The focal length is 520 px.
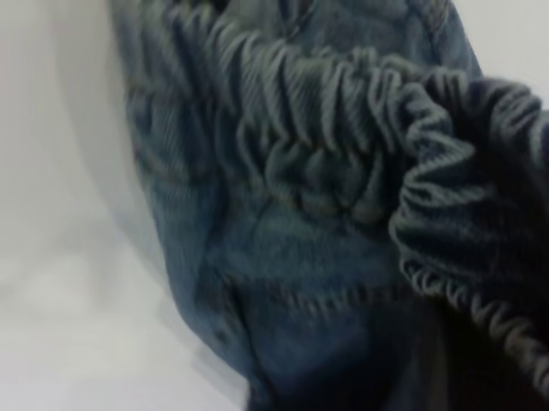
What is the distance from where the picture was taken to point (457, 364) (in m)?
0.10

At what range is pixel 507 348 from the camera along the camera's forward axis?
0.345 ft

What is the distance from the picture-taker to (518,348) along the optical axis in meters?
0.10

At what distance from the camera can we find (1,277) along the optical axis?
0.15 metres

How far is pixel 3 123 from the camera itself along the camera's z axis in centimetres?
14.4

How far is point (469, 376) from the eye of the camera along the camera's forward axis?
91mm

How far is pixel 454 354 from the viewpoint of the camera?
99 mm

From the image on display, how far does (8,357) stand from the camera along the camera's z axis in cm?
15.8
